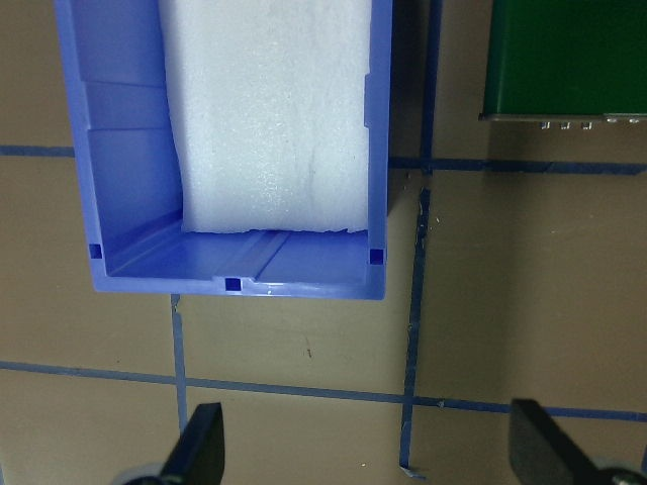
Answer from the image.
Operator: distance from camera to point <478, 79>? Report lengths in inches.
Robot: 15.3
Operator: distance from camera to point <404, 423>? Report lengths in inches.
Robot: 18.9
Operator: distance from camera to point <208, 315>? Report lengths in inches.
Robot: 18.7
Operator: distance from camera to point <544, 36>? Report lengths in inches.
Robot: 12.4
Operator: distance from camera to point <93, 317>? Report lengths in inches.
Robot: 19.3
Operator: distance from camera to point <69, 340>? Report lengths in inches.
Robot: 19.7
